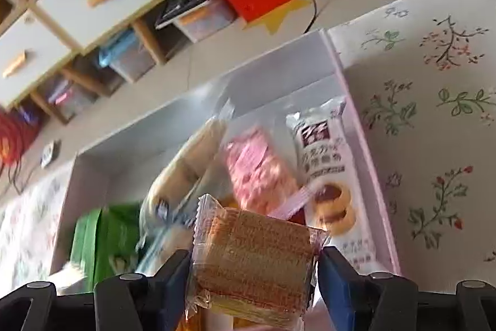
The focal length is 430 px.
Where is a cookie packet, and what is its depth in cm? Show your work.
Location: (254, 264)
Edges: (193, 247), (314, 283)
Apparent size = sqrt((314 - 193)**2 + (283 - 247)**2) = 126 px
Actual size ~ 4.0 cm
Distance from the camera = focal length * actual size / apparent size = 430 * 4.0 / 126 = 13.7 cm
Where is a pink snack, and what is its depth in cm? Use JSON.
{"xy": [263, 180], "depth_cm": 24.0}
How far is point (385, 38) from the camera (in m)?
0.312
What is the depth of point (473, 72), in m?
0.255
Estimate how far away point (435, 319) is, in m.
0.081
